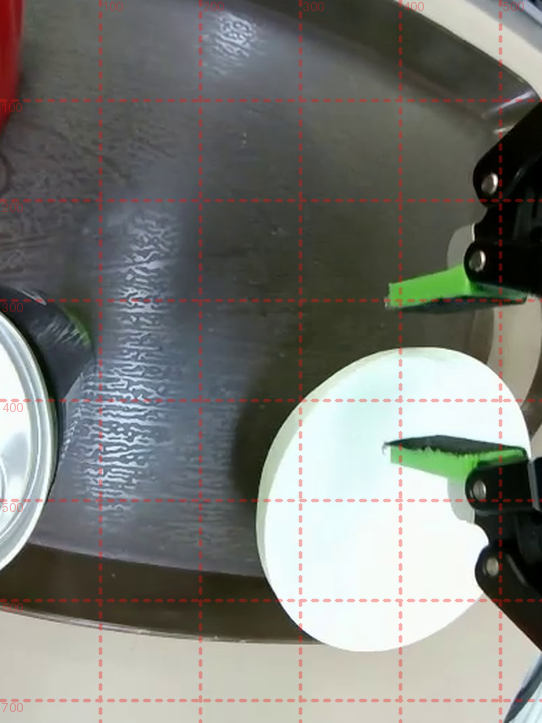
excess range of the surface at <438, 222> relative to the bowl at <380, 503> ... 2.8 inches.
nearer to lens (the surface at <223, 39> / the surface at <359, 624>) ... The surface at <359, 624>.
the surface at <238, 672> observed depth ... 8.1 inches.
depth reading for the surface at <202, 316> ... 7.5 inches.
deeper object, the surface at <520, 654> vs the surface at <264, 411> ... The surface at <520, 654>.
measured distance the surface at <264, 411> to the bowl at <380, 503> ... 2.6 inches.
